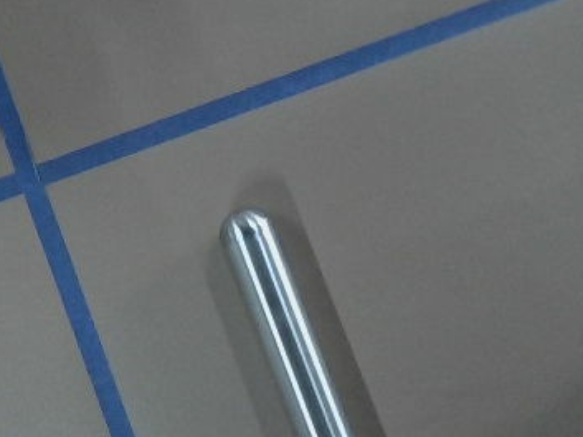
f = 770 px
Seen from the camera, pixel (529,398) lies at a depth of 34.4 centimetres.
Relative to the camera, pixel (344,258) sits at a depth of 33.8 centimetres.
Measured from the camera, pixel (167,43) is 33.0 centimetres away.
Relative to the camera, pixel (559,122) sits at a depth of 34.0 centimetres.
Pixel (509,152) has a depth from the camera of 33.9 centimetres.
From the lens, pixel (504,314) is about 34.2 centimetres away.
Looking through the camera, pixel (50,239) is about 33.1 centimetres away.
